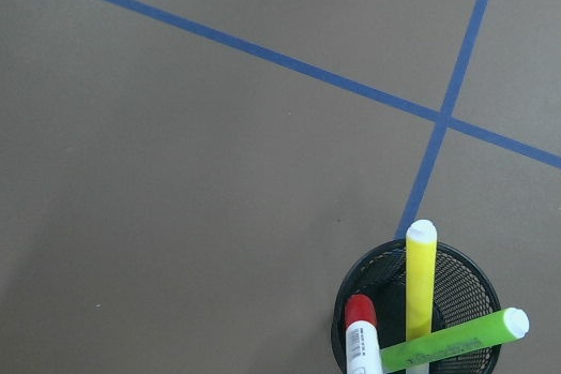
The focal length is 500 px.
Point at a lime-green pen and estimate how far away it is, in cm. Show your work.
Location: (499, 327)
Endpoints: (451, 327), (458, 354)
Apparent size = √((458 - 451)² + (354 - 327)²) = 28 px
Physical size ≈ 1.5 cm
Depth = focal length · physical size / apparent size = 500 · 1.5 / 28 = 26.8 cm
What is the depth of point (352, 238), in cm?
37.2
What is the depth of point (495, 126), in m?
0.409
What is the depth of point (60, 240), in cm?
35.6
